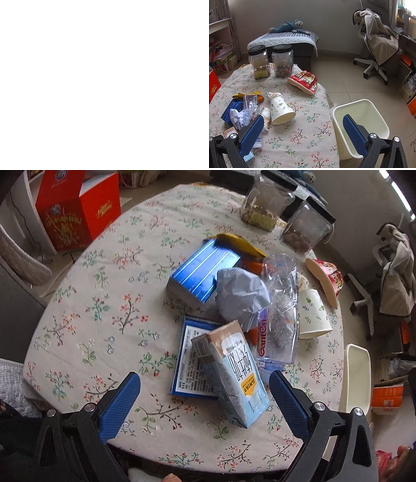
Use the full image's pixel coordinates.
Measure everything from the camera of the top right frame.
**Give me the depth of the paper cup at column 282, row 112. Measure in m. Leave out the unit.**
0.28

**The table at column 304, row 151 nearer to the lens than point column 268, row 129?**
yes

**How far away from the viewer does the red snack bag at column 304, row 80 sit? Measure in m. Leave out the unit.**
0.41

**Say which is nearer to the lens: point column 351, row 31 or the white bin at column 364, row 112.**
white bin at column 364, row 112

